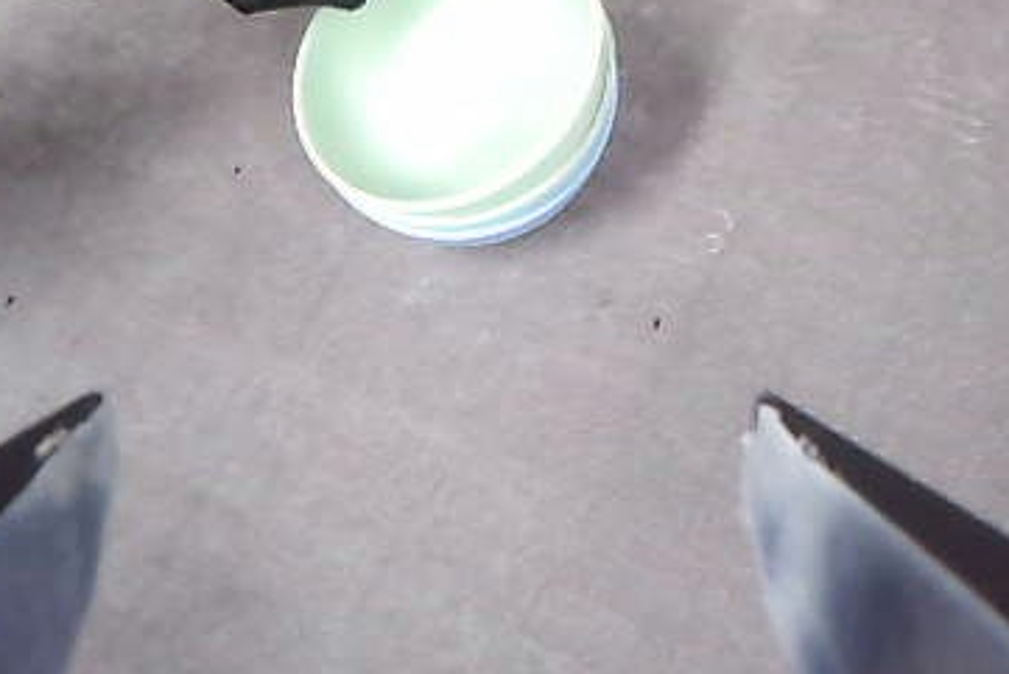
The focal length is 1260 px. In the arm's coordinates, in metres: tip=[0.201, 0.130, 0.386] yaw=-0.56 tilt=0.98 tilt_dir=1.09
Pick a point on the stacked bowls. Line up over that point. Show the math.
Stacked bowls: at (462, 85)
Spot straight below the gripper: below the image
Offset right in the image ≈ -0.024 m
Offset up in the image ≈ 0.302 m
Image right, in the arm's axes = (cos(yaw), sin(yaw)) = (cos(-0.56), sin(-0.56)) = (0.847, -0.531)
Image up, in the arm's axes = (-sin(yaw), cos(yaw)) = (0.531, 0.847)
Move = offset right × image right + offset up × image up = -0.024 × (0.847, -0.531) + 0.302 × (0.531, 0.847) = (0.140, 0.269) m
Target = tip + move = (0.201, 0.130) + (0.140, 0.269) = (0.341, 0.399) m
Length of the move = √(0.140² + 0.269²) = 0.303 m
Lined up before the move (within 0.02 m)? 0.303 ≥ 0.02, so no
